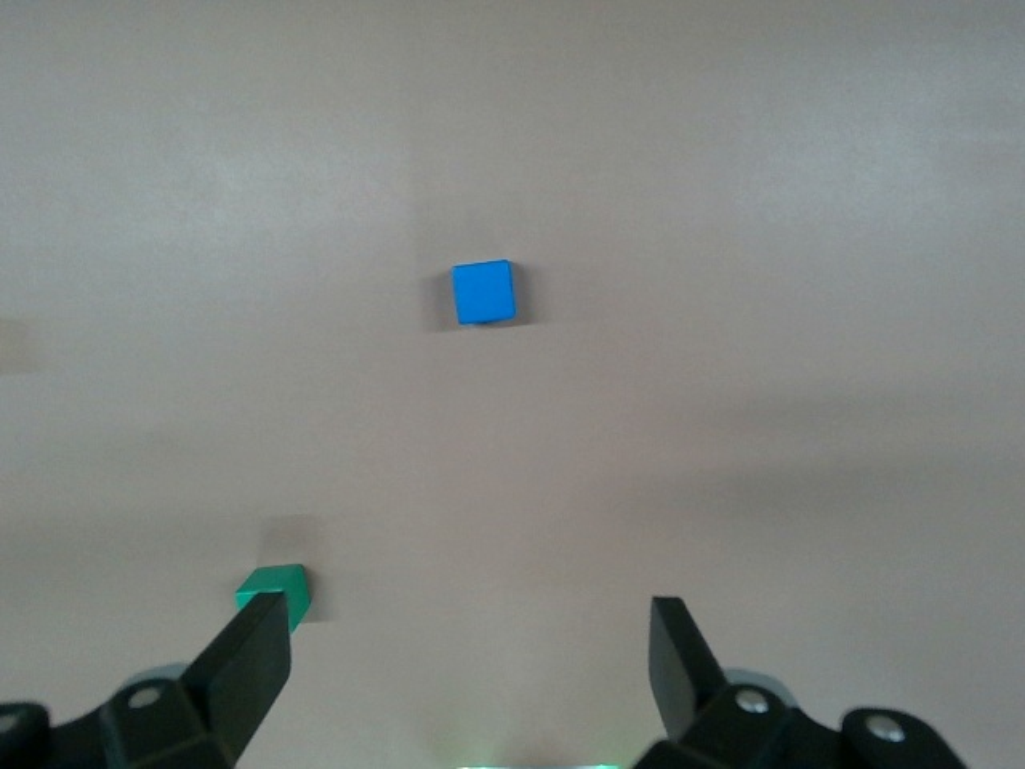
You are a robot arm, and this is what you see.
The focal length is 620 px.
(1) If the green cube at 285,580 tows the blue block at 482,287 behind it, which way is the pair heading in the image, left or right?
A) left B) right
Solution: A
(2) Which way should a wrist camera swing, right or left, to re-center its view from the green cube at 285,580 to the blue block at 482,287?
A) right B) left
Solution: A
